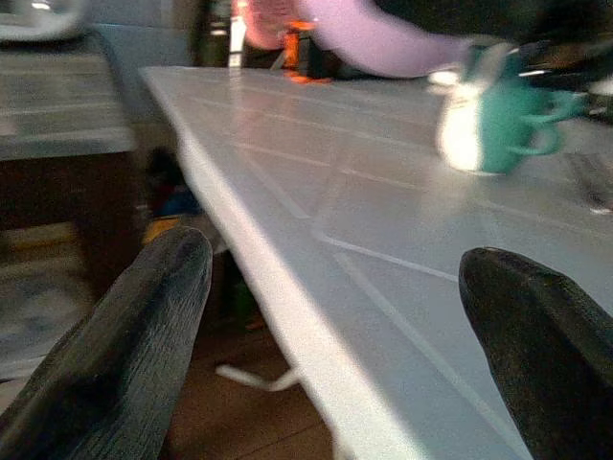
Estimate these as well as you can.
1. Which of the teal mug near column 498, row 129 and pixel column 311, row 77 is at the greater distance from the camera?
pixel column 311, row 77
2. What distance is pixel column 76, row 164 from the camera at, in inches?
roughly 13.2 in
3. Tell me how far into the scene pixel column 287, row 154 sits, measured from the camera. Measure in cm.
roughly 32.9 cm
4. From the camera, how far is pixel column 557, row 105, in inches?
roughly 10.8 in
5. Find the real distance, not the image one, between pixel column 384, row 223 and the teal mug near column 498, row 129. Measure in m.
roughly 0.138 m
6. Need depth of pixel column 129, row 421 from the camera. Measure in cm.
roughly 5.9 cm
